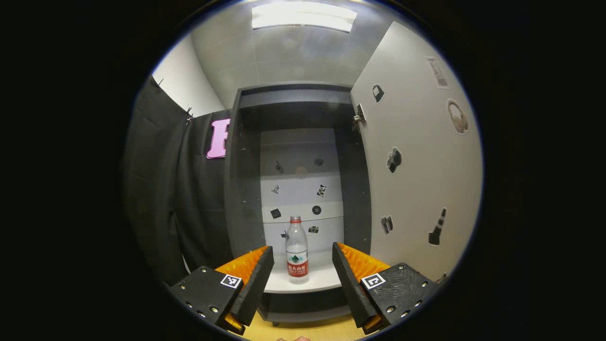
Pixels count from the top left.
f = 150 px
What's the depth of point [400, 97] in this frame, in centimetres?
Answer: 19.6 centimetres
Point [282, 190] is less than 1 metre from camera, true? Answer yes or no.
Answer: yes
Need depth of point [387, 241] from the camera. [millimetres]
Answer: 261 millimetres
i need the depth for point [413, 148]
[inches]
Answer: 7.8 inches
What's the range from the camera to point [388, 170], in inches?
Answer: 10.8 inches
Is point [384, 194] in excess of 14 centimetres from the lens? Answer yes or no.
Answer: yes
